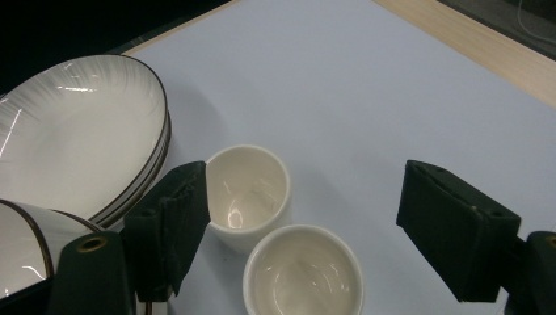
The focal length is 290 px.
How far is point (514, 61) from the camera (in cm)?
31.9
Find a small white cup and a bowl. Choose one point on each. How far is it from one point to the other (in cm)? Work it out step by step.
Small white cup: pixel (248, 176), depth ≈ 21.7 cm
Bowl: pixel (302, 276), depth ≈ 20.8 cm
Difference in the image plane ≈ 8.3 cm
Depth difference = 21.7 - 20.8 = 0.9 cm
Distance = √(difference in the image plane² + depth difference²) = √(8.3² + 0.9²) = 8.3 cm
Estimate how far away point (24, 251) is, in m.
0.134
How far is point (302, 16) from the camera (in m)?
0.371
